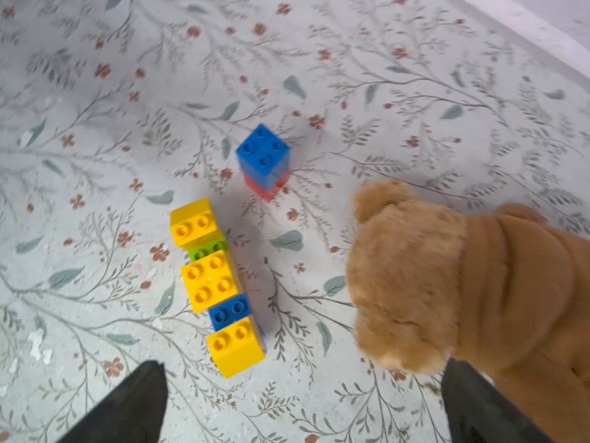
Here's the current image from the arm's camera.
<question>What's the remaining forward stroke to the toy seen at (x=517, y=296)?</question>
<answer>0.096 meters.</answer>
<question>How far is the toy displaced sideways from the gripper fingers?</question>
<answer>0.136 meters right.</answer>
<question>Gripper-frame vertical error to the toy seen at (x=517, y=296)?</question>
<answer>0.055 meters down.</answer>
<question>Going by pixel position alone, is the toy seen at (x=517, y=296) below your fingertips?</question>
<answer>No.</answer>
